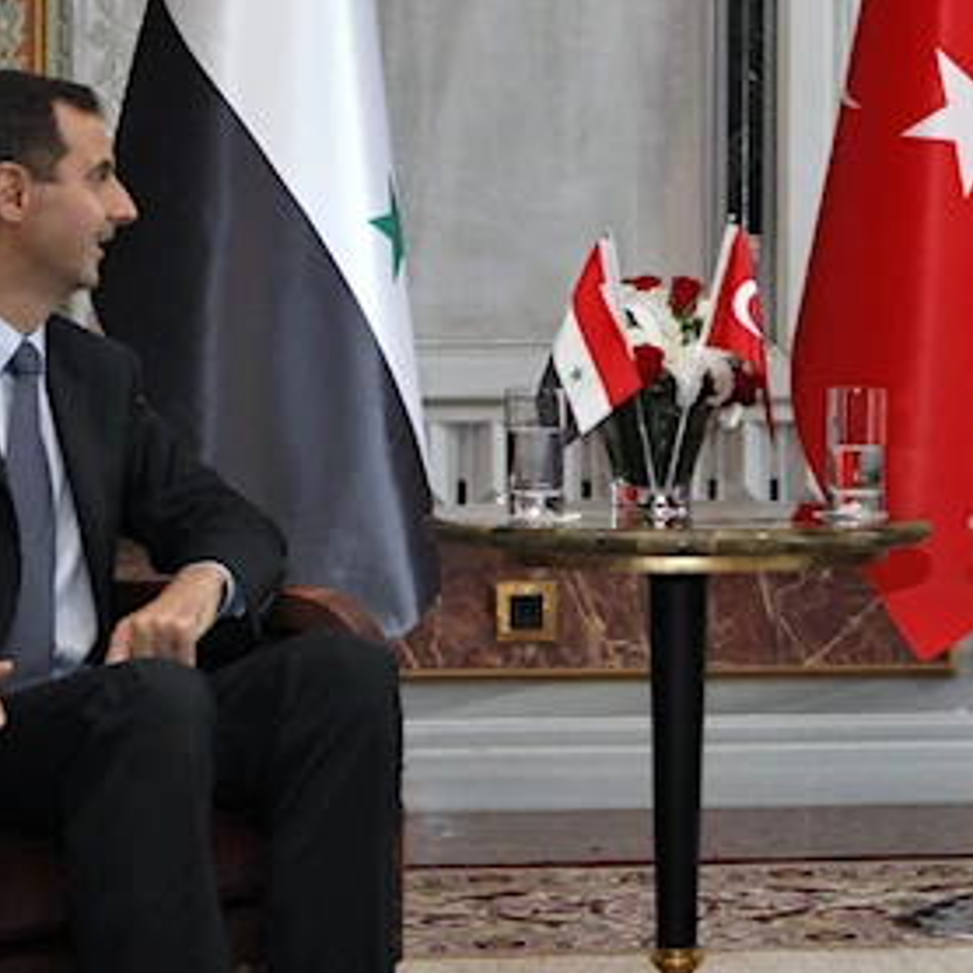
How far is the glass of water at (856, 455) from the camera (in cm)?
359.2
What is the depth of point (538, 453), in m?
3.555
